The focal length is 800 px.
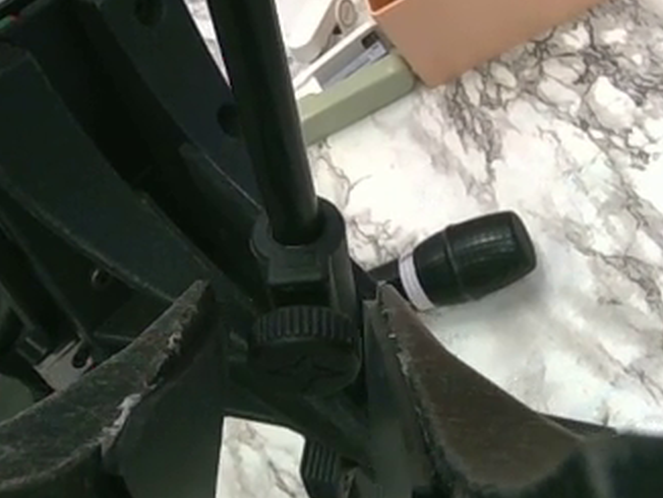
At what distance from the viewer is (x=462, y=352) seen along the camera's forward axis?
18.45 inches

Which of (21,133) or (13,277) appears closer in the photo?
(21,133)

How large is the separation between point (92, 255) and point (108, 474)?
0.105 meters

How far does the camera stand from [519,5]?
0.492 m

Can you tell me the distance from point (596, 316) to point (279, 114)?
0.346 meters

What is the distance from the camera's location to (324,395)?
161 millimetres

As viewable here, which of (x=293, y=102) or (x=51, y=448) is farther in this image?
(x=293, y=102)

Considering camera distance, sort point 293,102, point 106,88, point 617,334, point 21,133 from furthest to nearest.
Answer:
1. point 617,334
2. point 106,88
3. point 21,133
4. point 293,102

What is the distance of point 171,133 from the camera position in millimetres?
183

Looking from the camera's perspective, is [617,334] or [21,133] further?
[617,334]

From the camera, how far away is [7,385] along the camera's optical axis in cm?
65.0

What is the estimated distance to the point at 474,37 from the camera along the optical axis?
508mm

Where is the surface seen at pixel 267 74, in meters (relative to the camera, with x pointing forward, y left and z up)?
(0.123, 0.010, 0.027)

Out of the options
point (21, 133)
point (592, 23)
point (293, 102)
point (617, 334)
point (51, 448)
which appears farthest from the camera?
point (592, 23)

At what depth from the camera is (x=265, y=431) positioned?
515 mm

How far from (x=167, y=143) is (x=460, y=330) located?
31.8 cm

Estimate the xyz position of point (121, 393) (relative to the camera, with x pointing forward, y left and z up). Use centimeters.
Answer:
(9.3, 2.4, -1.7)

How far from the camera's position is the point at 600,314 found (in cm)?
43.5

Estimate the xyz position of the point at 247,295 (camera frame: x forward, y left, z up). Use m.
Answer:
(0.184, 0.019, -0.010)

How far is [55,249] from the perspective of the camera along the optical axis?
186 mm

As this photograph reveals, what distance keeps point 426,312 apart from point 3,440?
1.365 ft

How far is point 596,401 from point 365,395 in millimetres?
275

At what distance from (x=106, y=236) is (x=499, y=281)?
1.018ft
